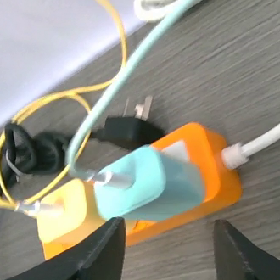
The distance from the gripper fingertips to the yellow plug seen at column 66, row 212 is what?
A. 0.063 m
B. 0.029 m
A
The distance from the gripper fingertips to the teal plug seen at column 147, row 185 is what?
0.022 m
